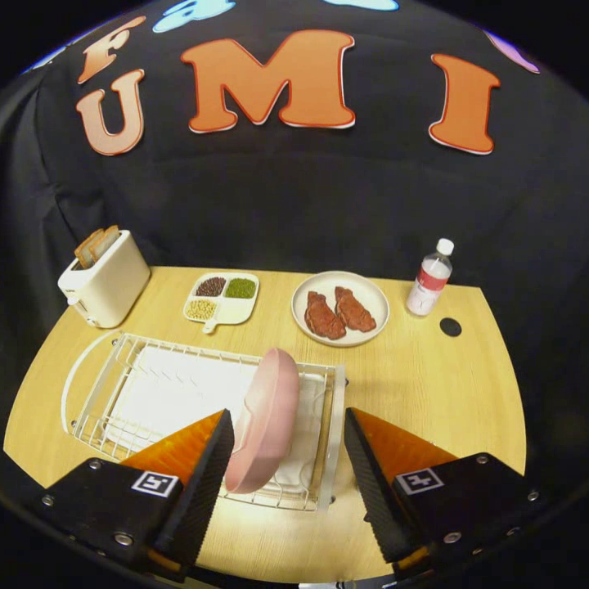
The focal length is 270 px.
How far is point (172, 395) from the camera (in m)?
0.379
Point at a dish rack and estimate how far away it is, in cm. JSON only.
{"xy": [168, 383], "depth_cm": 39.5}
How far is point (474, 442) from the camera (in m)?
0.296
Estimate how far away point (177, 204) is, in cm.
61.2
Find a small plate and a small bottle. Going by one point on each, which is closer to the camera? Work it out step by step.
Small plate: pixel (321, 283), depth ≈ 57.5 cm
Small bottle: pixel (433, 275), depth ≈ 42.2 cm
Compare the depths: 42.2 < 57.5
Closer: small bottle
